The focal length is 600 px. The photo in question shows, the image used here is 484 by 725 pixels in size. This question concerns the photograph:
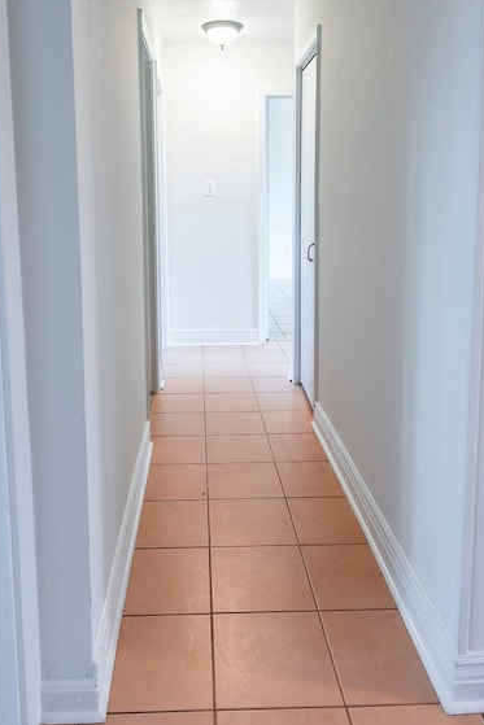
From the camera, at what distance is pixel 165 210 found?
4398mm

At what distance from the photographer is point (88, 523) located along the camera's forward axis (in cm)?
145

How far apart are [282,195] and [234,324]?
14.9 feet

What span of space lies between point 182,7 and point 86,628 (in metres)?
3.41

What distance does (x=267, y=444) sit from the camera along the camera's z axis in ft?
10.1

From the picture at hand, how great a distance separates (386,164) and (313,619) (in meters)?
1.41

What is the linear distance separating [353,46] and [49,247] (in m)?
1.61

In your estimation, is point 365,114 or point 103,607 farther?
point 365,114

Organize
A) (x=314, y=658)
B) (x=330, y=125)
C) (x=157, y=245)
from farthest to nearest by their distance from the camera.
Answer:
(x=157, y=245) > (x=330, y=125) > (x=314, y=658)

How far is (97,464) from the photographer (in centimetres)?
156

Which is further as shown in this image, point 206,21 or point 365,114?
point 206,21

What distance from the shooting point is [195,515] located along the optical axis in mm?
2441

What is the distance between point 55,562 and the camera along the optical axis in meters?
1.46

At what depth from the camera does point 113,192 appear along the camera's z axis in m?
1.81

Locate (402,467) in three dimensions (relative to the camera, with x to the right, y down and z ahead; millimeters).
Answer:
(485, 302, 1926)

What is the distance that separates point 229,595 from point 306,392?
6.01ft

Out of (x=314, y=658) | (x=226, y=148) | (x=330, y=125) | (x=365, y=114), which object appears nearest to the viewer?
(x=314, y=658)

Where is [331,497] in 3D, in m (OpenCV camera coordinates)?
(0.36, 0.53, 2.59)

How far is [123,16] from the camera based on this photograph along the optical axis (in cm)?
202

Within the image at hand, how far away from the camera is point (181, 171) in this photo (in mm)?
4396

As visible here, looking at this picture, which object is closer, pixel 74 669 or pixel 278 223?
pixel 74 669

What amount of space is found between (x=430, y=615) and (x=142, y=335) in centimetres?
162

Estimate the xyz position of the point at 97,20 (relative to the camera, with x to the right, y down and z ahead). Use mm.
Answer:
(-388, -922, 1485)
